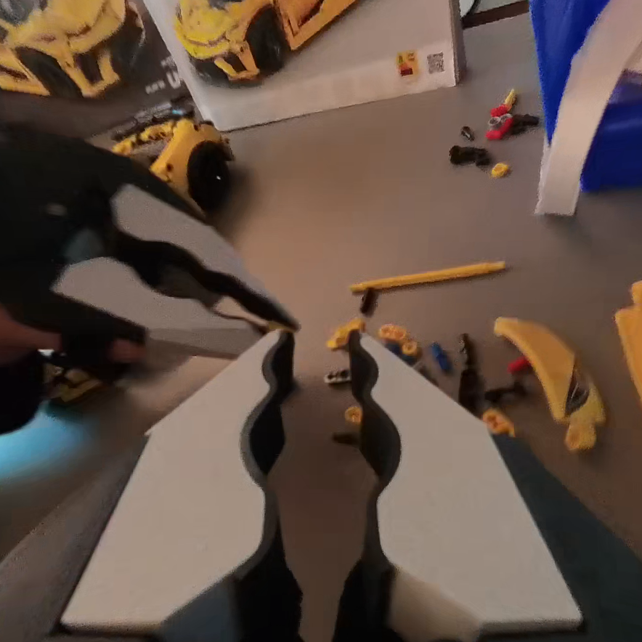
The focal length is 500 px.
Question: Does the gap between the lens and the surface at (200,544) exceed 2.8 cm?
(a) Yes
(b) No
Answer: a

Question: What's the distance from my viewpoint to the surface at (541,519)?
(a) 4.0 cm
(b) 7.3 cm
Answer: b

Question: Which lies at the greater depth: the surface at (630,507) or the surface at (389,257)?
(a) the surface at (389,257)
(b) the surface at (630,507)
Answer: a

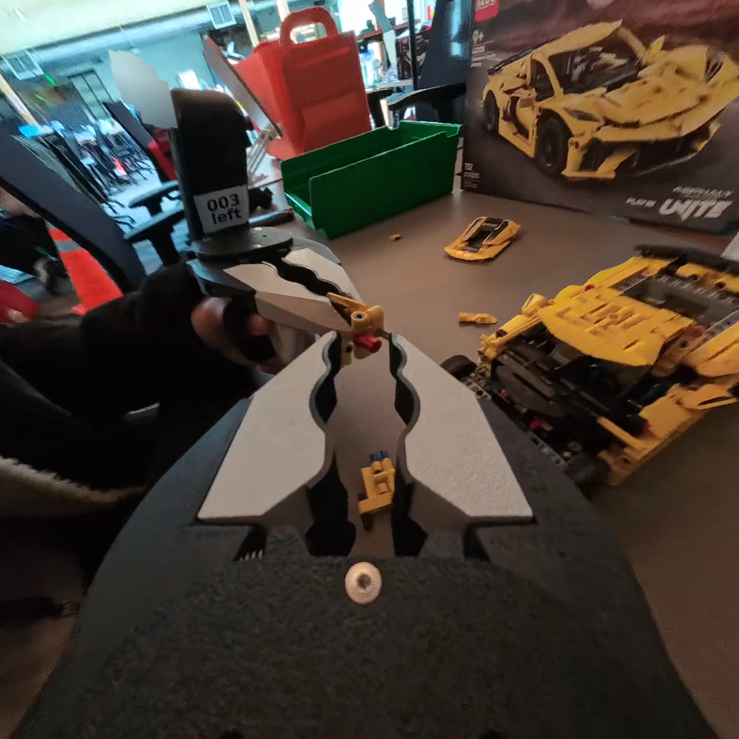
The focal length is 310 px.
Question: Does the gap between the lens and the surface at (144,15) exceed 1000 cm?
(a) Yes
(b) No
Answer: b

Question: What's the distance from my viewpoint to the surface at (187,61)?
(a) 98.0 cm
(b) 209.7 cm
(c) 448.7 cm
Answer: c

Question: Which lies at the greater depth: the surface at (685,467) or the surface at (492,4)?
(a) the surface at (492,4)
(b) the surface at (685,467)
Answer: a

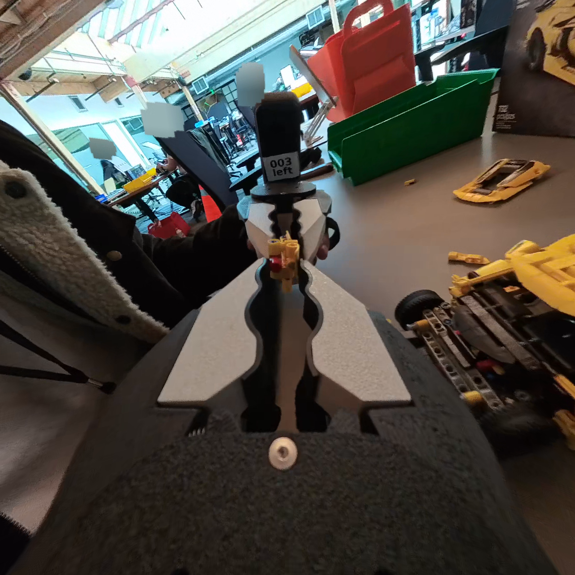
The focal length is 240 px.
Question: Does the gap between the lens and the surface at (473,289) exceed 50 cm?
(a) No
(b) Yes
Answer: a

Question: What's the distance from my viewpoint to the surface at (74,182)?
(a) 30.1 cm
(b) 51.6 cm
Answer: a

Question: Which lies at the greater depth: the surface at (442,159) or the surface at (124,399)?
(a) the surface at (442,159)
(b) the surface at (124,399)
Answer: a

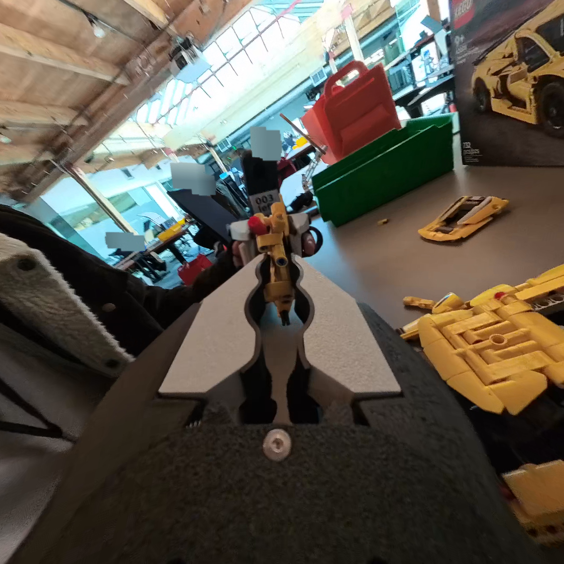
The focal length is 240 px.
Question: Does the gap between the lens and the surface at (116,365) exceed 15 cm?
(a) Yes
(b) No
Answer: a

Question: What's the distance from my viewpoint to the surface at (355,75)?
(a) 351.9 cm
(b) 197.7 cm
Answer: b

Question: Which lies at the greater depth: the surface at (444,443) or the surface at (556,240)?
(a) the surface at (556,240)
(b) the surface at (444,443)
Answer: a

